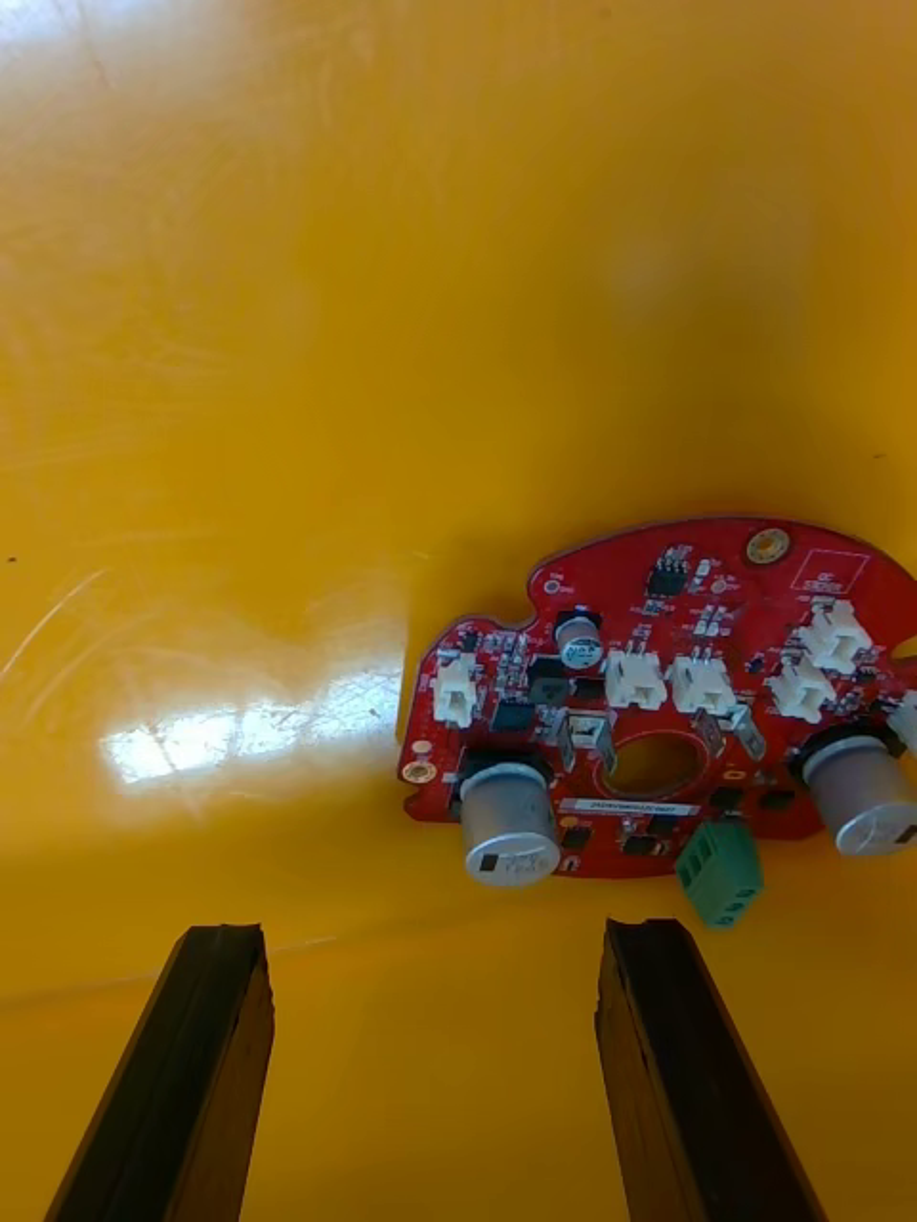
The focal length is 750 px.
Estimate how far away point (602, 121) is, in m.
0.093
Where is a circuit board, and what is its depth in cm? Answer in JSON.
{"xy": [744, 604], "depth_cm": 11.3}
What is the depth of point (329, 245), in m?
0.098
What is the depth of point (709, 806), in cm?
14.5
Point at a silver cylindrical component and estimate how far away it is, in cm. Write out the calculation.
Pixel: (507, 825)
Opposite edges: (501, 765), (516, 884)
Size in the image = sqrt((516 - 501)**2 + (884 - 765)**2) = 120 px
Real size ~ 2.0 cm
Distance = focal length * real size / size in the image = 750 * 2.0 / 120 = 12.5 cm
